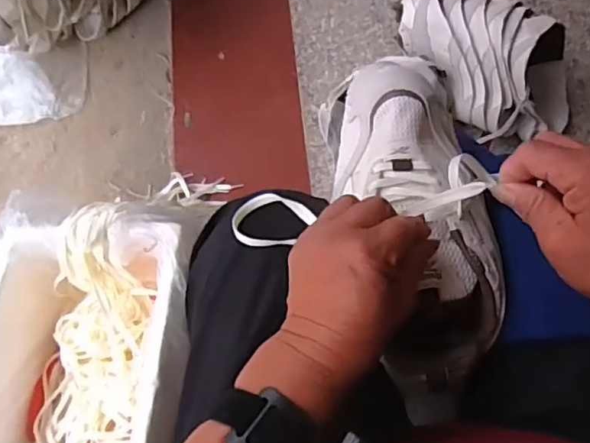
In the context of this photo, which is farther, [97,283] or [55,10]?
[55,10]

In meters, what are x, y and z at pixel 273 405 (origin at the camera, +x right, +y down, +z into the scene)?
(-0.010, 0.098, 0.314)

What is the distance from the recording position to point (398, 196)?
42.4 cm

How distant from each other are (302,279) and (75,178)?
2.416ft

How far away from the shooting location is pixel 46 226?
76.8cm

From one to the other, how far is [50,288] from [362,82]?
55.7 cm

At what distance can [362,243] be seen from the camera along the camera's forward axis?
327 millimetres

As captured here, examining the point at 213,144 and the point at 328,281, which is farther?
the point at 213,144

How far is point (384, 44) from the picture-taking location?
3.253 feet

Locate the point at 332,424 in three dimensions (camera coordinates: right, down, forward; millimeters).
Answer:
(22, 112, 319)

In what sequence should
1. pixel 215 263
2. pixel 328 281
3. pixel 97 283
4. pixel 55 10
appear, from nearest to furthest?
pixel 328 281 < pixel 215 263 < pixel 97 283 < pixel 55 10

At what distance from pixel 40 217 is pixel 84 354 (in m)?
0.185

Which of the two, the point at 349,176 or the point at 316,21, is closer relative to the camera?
the point at 349,176

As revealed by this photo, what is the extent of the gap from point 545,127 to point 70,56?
0.827 meters

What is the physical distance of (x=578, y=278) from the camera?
0.939 feet

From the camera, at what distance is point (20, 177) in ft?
3.310

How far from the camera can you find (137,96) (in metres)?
1.006

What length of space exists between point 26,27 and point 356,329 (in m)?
0.847

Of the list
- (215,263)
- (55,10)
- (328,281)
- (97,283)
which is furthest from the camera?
(55,10)

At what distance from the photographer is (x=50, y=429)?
2.603 ft

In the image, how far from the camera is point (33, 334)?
2.658ft

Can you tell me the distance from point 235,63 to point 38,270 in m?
0.460

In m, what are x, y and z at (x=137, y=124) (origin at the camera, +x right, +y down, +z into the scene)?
(-0.261, -0.165, 0.994)
